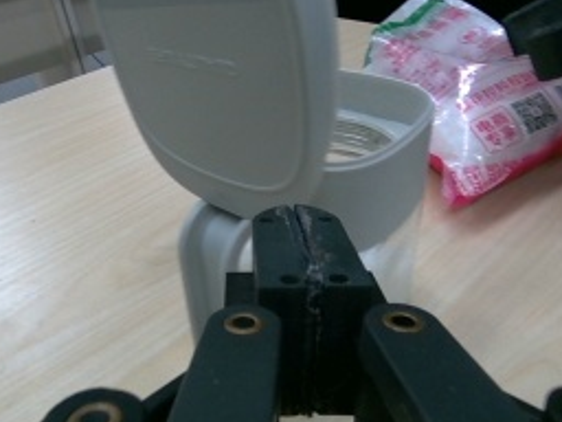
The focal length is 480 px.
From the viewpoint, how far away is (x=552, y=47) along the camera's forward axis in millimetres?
219

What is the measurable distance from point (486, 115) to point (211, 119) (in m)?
0.215

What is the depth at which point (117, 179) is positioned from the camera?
349 mm

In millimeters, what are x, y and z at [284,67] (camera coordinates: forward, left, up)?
(104, -1, 31)

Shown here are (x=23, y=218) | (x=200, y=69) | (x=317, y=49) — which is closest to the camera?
(x=317, y=49)

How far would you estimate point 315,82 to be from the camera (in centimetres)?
10.5

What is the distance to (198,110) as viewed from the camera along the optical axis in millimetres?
132

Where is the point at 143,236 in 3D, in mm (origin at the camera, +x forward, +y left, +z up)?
(293, 86, -16)

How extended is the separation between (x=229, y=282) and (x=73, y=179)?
0.975ft

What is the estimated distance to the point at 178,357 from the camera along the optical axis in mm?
219

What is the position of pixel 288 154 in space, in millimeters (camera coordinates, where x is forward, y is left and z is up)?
(120, -2, 14)

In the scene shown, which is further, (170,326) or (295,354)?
(170,326)

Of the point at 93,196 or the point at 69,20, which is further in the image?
the point at 69,20

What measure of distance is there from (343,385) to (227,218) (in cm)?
8.1

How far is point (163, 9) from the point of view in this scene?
0.390 ft

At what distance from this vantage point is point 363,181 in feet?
0.499

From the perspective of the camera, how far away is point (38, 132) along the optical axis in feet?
1.388

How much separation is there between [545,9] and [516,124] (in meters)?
0.063

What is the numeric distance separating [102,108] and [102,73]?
0.105 m

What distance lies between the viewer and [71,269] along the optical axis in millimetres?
272

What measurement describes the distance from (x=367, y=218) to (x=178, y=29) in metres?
0.084

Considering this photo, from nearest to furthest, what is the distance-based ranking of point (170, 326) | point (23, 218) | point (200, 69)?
point (200, 69)
point (170, 326)
point (23, 218)

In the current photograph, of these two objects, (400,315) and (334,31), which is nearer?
(400,315)
